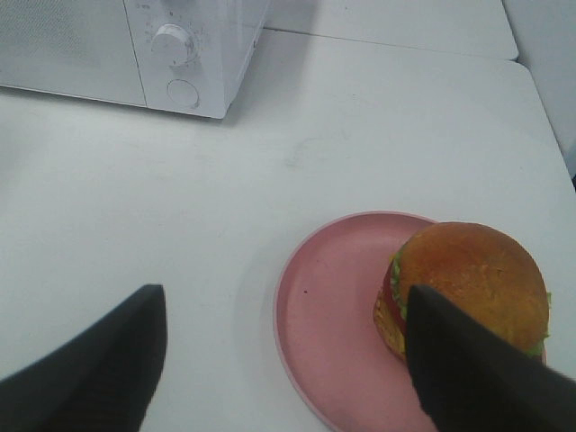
What's the camera's distance to the point at column 236, row 244?

428 millimeters.

If you measured straight from the point at column 421, row 139 to the point at column 321, row 248 with a ruler, what would you get?

221 millimeters.

How far is the point at column 409, row 193 located from the point at column 236, row 244?

195 millimeters.

Can you tell how far the point at column 124, row 14 is from the camera?

445 millimeters.

Under 800 millimeters from the camera, the point at column 102, row 284? Answer yes or no.

Yes.

does the camera sit more than 400 millimeters from the point at column 409, row 193
Answer yes or no.

Yes.

ok so the point at column 421, row 139 and the point at column 321, row 248, which one is further away from the camera in this shot

The point at column 421, row 139.

